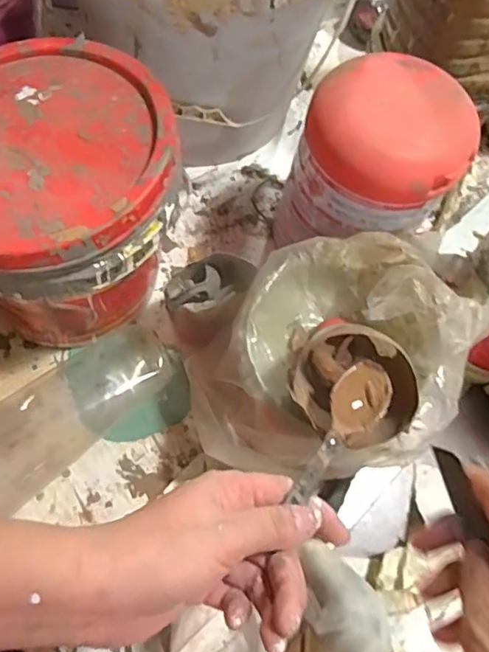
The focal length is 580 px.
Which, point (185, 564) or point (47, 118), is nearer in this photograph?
point (185, 564)

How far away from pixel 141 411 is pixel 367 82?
1.067 feet

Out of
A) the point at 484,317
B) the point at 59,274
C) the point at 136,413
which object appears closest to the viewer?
the point at 59,274

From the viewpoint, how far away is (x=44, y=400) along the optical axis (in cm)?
50.4

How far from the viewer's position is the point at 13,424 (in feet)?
1.627

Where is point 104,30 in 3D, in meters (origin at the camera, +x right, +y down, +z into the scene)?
(-0.121, -0.255, 0.467)

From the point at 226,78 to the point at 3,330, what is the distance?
0.996ft

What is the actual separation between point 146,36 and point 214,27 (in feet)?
0.224

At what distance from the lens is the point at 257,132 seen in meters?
0.605

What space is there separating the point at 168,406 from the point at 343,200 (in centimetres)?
22.8

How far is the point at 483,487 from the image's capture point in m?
0.295

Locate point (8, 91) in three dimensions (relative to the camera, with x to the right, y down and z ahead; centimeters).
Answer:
(-17.3, -17.1, 39.6)

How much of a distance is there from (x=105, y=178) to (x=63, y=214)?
0.123 feet

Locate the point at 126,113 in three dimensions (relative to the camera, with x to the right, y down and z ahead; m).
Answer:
(-0.083, -0.150, 0.391)

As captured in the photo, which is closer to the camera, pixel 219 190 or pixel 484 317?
pixel 484 317

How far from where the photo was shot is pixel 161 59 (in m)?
0.473

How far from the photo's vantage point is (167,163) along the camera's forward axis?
36.7cm

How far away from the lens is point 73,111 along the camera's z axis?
39.2 centimetres

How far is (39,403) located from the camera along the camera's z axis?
502mm

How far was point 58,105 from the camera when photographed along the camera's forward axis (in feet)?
1.296

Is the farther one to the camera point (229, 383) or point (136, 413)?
point (136, 413)

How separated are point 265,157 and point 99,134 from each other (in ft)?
0.954

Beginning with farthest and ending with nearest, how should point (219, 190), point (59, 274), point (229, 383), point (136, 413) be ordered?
point (219, 190), point (136, 413), point (229, 383), point (59, 274)
